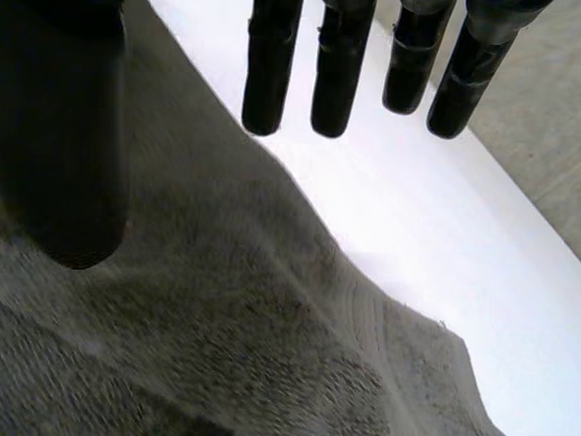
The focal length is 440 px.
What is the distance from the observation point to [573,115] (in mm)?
579

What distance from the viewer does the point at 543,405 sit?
320 mm

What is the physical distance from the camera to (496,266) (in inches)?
16.40

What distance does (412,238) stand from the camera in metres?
0.373

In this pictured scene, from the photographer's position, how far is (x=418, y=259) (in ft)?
1.167

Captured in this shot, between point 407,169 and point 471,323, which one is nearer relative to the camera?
point 471,323

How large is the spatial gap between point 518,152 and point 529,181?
4.5 centimetres

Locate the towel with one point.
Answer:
[199,357]

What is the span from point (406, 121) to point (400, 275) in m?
0.275

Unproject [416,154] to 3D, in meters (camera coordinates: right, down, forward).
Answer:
(0.137, -0.069, 0.493)

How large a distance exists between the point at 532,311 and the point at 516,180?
28.2cm

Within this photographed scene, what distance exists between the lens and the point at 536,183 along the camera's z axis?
0.605 m

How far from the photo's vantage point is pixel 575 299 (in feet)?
1.530

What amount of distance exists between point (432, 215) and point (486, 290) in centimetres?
8.2

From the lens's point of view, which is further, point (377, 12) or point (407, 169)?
point (377, 12)

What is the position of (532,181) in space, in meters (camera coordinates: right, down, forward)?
(0.326, -0.049, 0.610)

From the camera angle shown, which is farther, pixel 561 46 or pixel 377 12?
pixel 377 12

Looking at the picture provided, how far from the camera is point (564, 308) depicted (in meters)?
0.439
